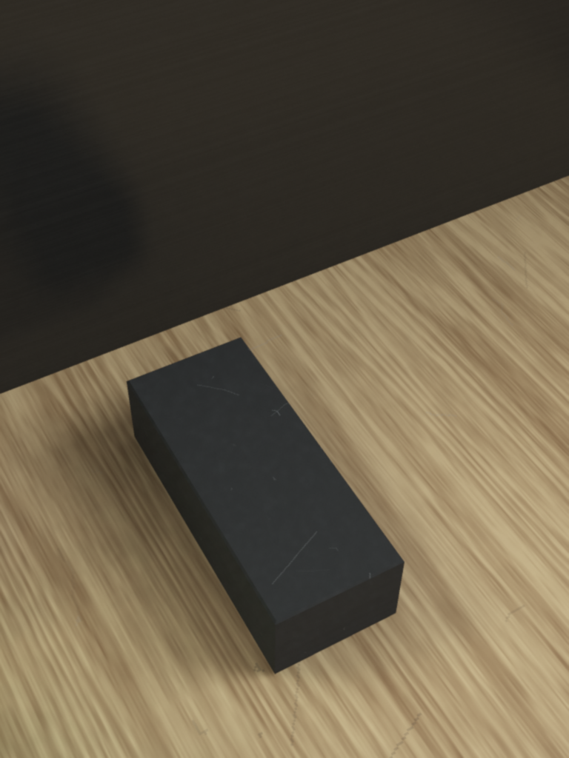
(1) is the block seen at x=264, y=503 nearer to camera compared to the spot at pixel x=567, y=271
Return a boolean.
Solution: True
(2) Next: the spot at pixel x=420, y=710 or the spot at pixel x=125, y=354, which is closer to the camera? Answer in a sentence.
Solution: Between the spot at pixel x=420, y=710 and the spot at pixel x=125, y=354, the one more in the foreground is the spot at pixel x=420, y=710.
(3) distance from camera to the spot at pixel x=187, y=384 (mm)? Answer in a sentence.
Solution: The camera depth at the spot at pixel x=187, y=384 is 331 mm.
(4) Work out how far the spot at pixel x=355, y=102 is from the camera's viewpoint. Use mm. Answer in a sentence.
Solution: The camera sees the spot at pixel x=355, y=102 at a depth of 357 mm.
